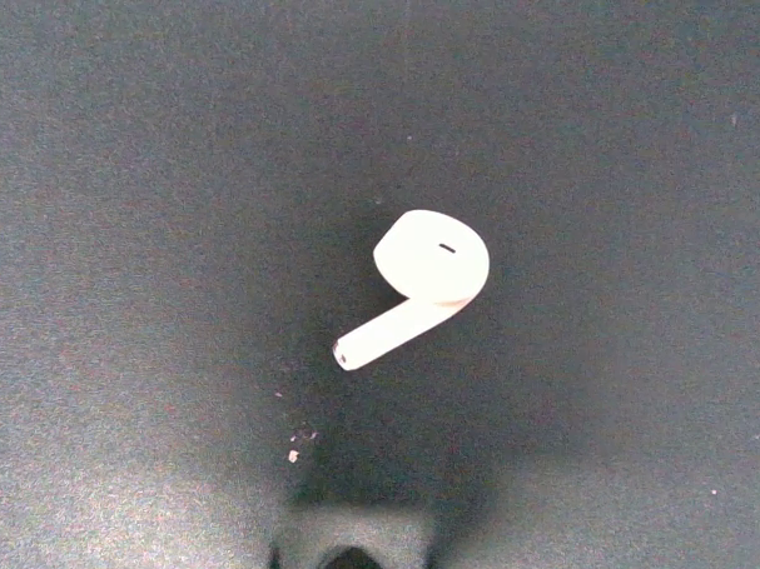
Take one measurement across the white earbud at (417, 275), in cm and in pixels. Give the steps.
Actual size ≈ 3.2 cm
Endpoints: (335, 358), (467, 226)
Apparent size = √((467 − 335)² + (358 − 226)²) = 187 px
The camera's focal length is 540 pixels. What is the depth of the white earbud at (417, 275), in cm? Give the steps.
Depth = focal length × actual size / apparent size = 540 × 3.2 / 187 = 9.2 cm
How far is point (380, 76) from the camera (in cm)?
9.1
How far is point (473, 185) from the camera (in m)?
0.095
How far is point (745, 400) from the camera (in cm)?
10.2
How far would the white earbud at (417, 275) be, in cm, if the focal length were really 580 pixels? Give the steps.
Depth = focal length × actual size / apparent size = 580 × 3.2 / 187 = 9.9 cm
